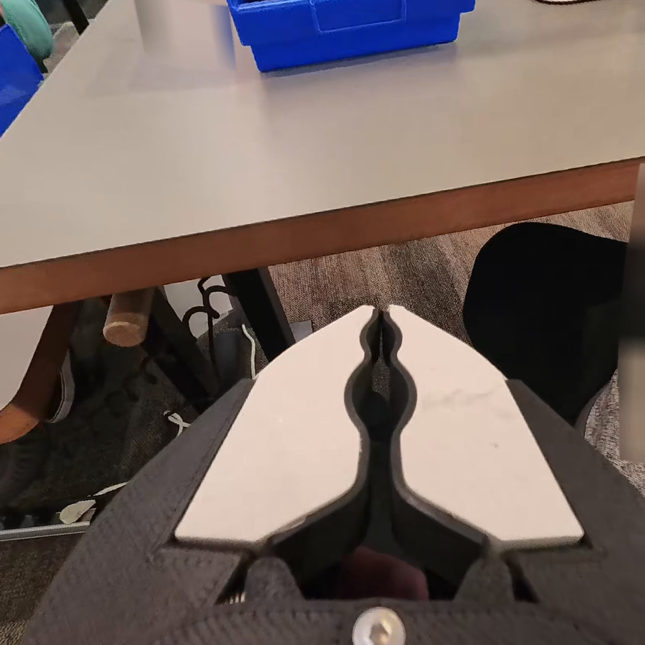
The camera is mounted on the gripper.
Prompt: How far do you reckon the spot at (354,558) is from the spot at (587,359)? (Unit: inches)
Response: Around 9.8 in.

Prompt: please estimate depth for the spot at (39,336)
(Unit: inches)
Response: Maybe 15.9 in.

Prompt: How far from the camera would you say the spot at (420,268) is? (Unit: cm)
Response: The depth is 134.7 cm.

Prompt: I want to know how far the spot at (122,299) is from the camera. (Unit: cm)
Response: Close to 32.9 cm.

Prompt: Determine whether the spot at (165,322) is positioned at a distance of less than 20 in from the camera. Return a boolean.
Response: false

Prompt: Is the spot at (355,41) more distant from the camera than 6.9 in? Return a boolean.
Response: true

